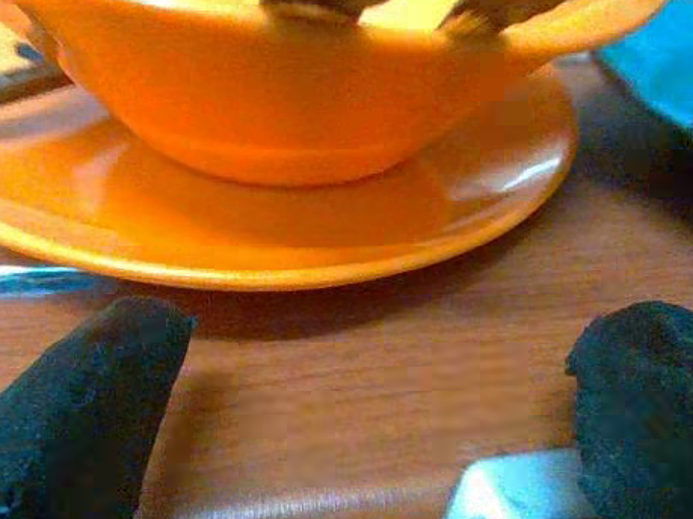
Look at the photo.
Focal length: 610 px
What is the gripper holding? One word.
Nothing
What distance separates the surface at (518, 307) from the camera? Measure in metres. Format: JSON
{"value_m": 0.141}
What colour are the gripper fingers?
Black or very dark grey
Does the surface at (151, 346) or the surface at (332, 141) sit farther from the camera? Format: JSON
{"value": "surface at (332, 141)"}
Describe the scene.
A glossy orange bowl sits on a matching plate on a brown wood-grain table, with dark items partly visible at the bowl's rim. Two dark gripper fingers reach in from the lower corners. A pale object lies near the bottom edge, and something blue is at the upper right.
